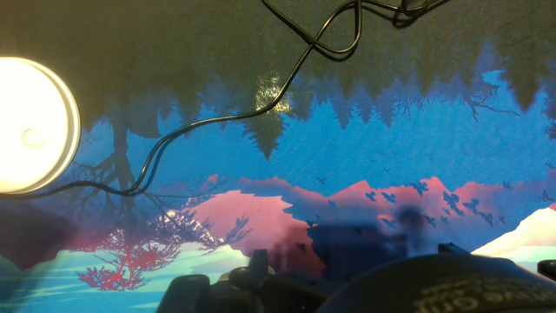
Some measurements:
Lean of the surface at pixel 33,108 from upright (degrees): 83
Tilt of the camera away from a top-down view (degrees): 1
